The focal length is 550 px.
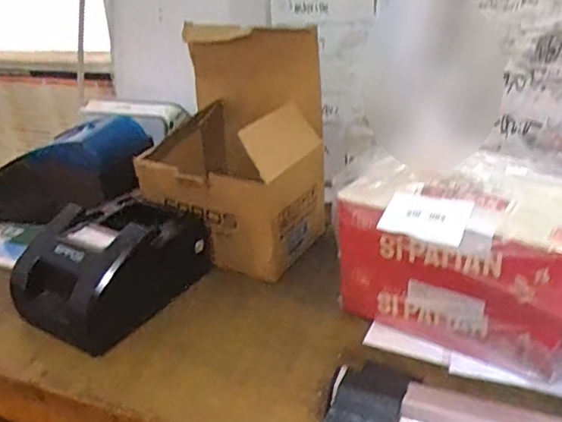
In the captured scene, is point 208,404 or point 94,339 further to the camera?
point 94,339

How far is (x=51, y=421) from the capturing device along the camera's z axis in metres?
0.45

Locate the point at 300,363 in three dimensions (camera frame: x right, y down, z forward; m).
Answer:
(0.016, 0.123, 0.440)

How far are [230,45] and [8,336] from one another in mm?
349

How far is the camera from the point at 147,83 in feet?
3.04

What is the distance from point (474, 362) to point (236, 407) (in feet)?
0.61

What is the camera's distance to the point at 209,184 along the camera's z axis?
1.711 ft

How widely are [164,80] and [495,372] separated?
0.74 m

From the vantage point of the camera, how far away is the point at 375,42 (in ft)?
2.08

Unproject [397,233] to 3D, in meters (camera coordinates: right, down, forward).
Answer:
(0.085, 0.016, 0.398)

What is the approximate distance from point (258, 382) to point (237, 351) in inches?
1.40

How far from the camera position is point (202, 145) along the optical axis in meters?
0.64

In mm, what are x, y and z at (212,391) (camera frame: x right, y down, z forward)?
(-53, 139, 423)

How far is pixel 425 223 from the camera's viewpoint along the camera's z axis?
1.283 feet

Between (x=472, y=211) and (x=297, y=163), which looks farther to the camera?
(x=297, y=163)

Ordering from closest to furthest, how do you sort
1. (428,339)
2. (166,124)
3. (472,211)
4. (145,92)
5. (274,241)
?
(472,211)
(428,339)
(274,241)
(166,124)
(145,92)

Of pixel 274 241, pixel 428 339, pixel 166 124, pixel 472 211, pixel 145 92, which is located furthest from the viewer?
pixel 145 92

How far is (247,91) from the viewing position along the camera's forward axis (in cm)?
60.9

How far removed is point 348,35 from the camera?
2.105 feet

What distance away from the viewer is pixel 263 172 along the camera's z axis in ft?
1.60

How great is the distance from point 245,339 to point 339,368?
3.73 inches

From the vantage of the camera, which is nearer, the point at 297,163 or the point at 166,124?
the point at 297,163

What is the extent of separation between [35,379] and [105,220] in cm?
16.7
